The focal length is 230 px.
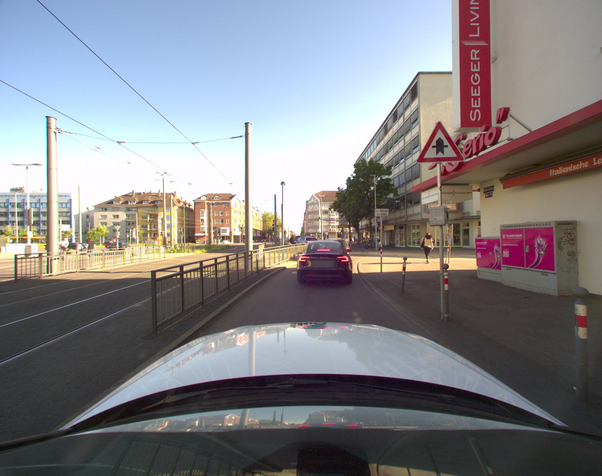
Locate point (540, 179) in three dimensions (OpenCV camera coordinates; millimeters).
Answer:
(5837, -1404, 5590)

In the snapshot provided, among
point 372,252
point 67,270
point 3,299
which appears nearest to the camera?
point 3,299

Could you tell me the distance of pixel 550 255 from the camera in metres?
5.28

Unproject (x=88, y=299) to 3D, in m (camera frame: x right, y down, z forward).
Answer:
(-5.34, 1.52, 5.55)

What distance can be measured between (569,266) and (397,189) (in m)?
22.9

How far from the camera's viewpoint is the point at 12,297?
5.93 metres

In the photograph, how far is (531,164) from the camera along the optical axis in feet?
19.7

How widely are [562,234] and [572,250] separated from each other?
424 millimetres

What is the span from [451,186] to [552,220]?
2.93 m

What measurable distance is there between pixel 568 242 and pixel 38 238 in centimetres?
9738

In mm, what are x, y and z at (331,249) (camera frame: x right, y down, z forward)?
(836, 383, 7096)

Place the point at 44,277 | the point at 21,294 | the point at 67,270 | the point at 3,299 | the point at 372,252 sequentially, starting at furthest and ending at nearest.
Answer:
the point at 372,252, the point at 67,270, the point at 44,277, the point at 21,294, the point at 3,299

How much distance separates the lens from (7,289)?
661 centimetres

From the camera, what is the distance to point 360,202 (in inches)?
1312

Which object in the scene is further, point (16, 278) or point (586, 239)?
point (16, 278)

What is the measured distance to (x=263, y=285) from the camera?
23.9 ft

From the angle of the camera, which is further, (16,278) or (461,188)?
(16,278)

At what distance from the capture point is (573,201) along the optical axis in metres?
5.26

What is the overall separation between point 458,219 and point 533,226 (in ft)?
70.8

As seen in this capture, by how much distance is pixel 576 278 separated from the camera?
5.21 metres

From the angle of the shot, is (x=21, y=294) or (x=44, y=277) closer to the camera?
(x=21, y=294)

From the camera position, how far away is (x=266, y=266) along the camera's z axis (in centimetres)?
992

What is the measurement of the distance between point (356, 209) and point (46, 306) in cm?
2620
